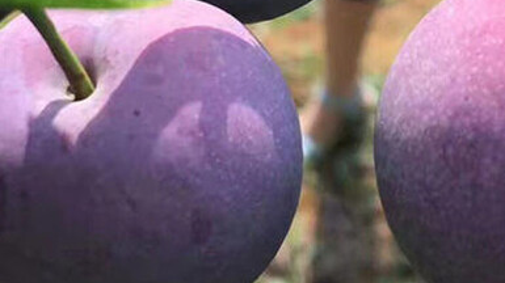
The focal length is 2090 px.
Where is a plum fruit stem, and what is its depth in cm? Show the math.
Location: (62, 54)
Endpoints: (33, 9), (88, 96)
Apparent size = sqrt((88 - 33)^2 + (96 - 9)^2) = 103 px
Physical size: about 1.8 cm
Depth = focal length * physical size / apparent size = 2090 * 1.8 / 103 = 36.5 cm
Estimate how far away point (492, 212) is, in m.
0.373
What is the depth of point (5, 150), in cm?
36.9
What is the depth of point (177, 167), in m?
0.368
